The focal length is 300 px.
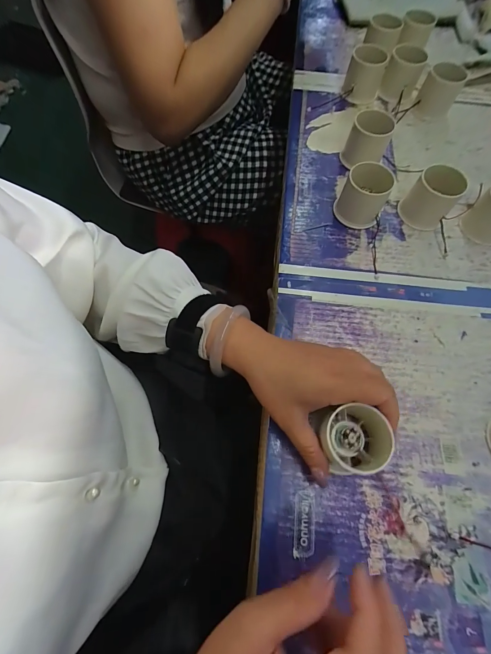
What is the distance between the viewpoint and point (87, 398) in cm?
20.6

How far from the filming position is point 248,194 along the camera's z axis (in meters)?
0.587

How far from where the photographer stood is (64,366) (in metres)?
0.194

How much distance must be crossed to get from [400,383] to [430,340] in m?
0.060

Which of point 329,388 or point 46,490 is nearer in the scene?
point 46,490

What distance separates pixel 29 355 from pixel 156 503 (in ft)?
0.621

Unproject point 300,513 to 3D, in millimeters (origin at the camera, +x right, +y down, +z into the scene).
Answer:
(46, 156, 246)

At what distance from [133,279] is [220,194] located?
38.3 cm

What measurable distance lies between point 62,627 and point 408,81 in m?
0.685

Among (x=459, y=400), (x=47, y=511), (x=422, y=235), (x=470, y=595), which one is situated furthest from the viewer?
(x=422, y=235)

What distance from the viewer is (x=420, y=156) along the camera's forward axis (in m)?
0.416

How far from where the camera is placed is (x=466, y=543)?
0.239 m

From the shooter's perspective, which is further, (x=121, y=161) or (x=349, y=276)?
(x=121, y=161)

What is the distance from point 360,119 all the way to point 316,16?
35.0cm

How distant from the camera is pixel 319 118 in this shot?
43.7cm

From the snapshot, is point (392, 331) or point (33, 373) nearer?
point (33, 373)

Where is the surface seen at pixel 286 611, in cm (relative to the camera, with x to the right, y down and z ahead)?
(2.3, 15.7, 16.3)

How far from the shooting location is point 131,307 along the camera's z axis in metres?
0.272

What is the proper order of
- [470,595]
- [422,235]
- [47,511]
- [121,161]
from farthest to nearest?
[121,161] > [422,235] > [470,595] > [47,511]

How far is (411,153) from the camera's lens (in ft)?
1.346

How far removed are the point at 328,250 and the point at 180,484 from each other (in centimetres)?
30.2

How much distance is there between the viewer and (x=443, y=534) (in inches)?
9.51

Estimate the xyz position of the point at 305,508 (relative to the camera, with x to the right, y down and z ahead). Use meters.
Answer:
(0.050, 0.152, 0.247)
